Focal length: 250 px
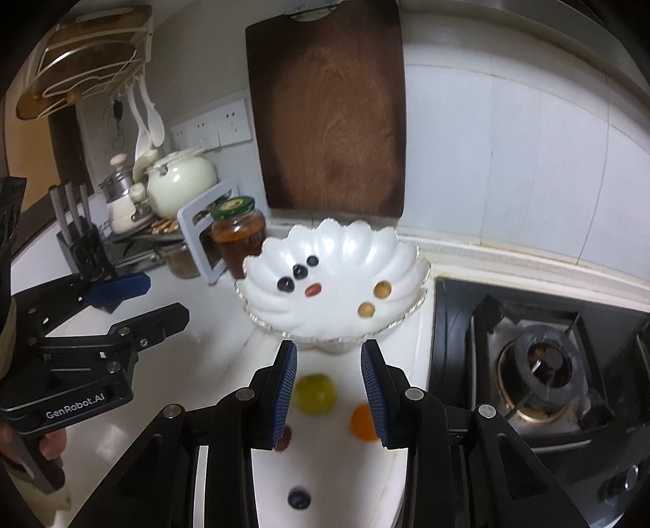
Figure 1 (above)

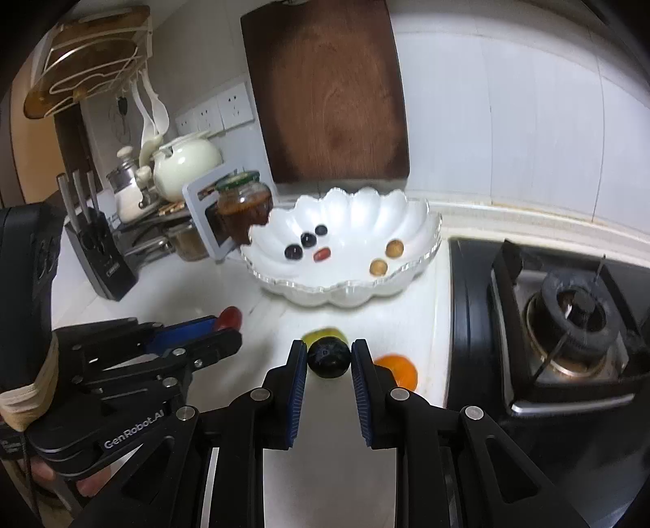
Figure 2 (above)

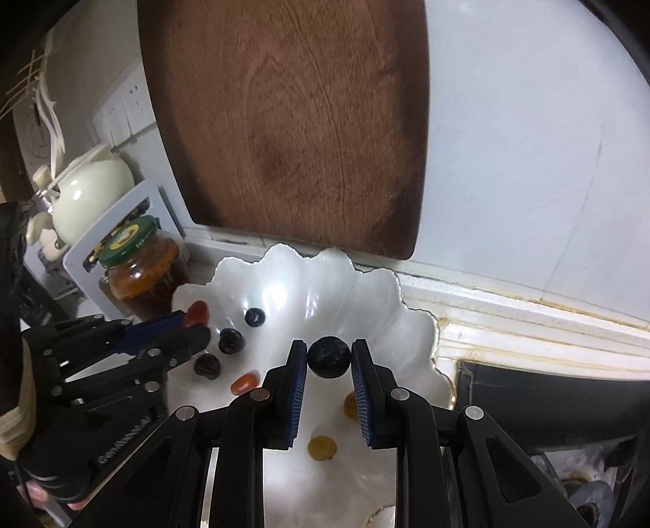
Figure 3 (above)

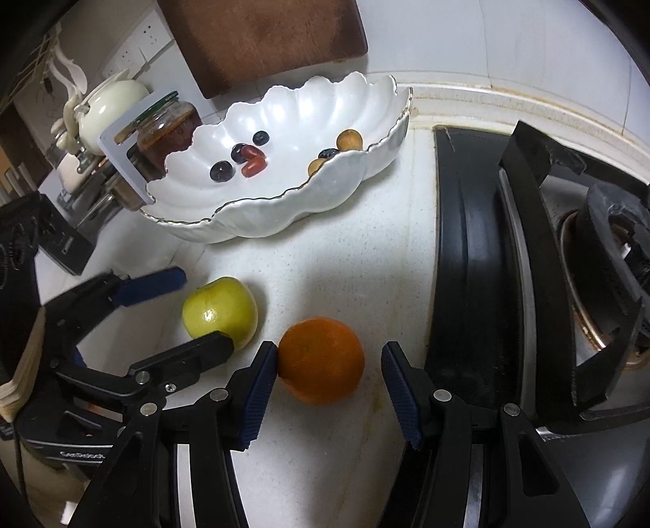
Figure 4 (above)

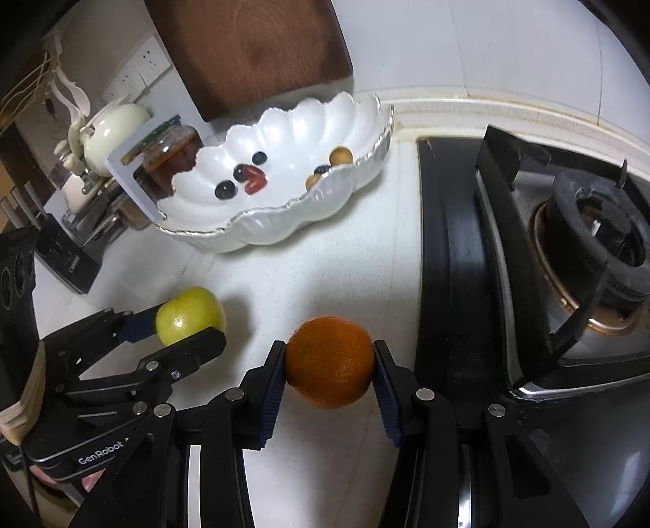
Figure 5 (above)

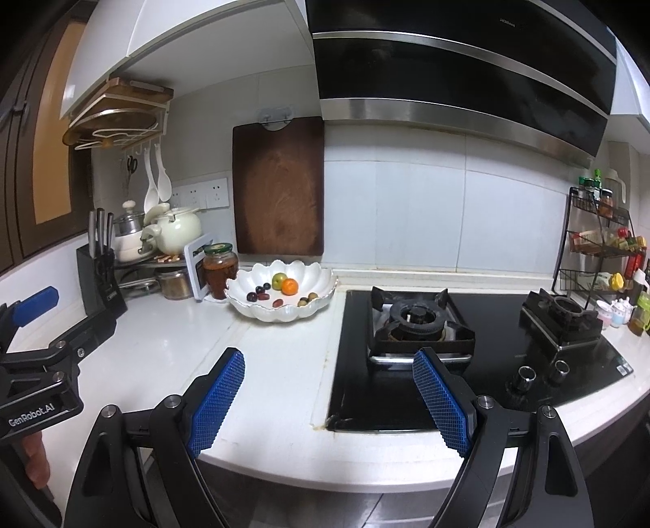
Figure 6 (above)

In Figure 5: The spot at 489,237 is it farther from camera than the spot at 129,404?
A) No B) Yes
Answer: B)
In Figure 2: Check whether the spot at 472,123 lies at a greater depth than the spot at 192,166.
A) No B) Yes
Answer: A)
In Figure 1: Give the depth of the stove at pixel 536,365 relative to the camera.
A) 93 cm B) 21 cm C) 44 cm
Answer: B)
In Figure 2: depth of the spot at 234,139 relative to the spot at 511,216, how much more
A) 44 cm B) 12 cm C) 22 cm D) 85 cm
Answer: B)
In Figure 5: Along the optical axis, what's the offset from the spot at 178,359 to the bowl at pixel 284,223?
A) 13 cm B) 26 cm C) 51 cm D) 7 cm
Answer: D)
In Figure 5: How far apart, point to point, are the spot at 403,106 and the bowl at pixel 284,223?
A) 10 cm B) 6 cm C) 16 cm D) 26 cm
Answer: D)
